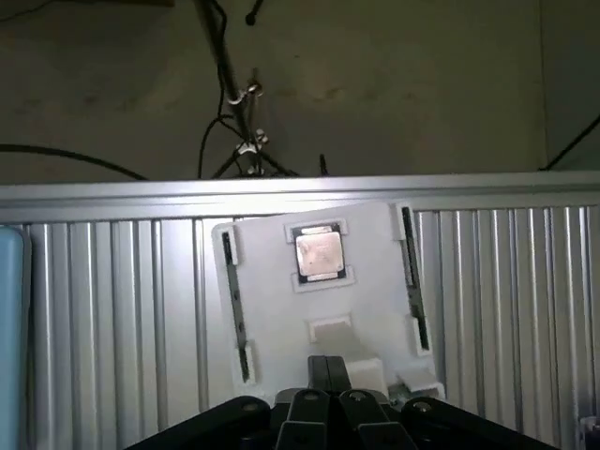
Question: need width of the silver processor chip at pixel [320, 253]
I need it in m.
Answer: 0.043 m

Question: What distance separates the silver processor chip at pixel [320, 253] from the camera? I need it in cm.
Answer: 34.5 cm

